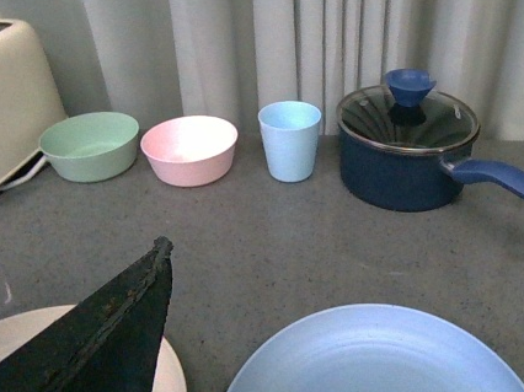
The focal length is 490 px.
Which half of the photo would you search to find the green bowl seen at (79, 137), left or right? left
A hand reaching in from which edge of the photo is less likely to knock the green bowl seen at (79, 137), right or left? right
